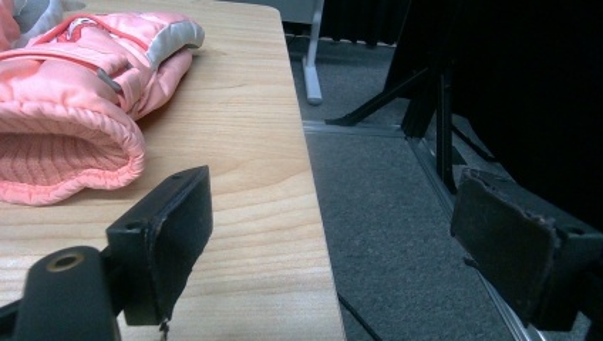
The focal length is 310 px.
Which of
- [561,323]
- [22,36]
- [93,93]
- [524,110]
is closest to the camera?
[561,323]

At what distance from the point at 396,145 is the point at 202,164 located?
3.861ft

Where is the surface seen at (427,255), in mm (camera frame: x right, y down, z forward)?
(362, 244, 883)

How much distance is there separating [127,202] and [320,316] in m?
0.107

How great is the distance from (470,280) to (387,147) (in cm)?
58.3

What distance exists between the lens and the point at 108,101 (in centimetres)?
12.9

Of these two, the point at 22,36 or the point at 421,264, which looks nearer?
the point at 22,36

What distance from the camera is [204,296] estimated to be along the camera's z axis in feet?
0.405

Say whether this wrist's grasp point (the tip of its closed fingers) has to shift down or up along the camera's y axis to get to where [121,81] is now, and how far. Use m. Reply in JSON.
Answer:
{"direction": "up", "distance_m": 0.050}

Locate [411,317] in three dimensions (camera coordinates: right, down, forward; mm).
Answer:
(267, 357, 742)

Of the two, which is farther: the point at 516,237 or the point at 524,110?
the point at 524,110

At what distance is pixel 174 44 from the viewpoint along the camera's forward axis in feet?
0.716

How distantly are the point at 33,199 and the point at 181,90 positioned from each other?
0.128m

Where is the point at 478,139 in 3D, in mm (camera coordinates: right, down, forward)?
(712, -121, 1233)

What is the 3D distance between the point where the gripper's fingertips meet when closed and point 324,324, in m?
0.055

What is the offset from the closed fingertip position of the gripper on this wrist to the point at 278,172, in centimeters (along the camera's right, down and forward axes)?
(-2.2, -0.5, 7.0)

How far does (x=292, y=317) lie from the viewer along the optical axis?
0.399 ft

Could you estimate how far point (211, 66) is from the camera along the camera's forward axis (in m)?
0.278

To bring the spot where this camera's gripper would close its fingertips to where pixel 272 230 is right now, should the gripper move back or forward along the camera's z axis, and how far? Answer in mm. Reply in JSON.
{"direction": "forward", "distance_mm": 39}

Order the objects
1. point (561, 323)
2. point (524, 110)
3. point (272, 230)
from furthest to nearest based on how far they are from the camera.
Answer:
point (524, 110)
point (272, 230)
point (561, 323)

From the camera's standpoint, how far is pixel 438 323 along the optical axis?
741mm

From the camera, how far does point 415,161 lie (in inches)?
47.54

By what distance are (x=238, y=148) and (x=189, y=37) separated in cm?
11.0

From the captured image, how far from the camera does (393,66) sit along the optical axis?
1.215m

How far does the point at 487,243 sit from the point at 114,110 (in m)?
0.141

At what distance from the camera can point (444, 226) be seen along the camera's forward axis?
0.971 m

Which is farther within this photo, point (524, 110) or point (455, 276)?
point (524, 110)
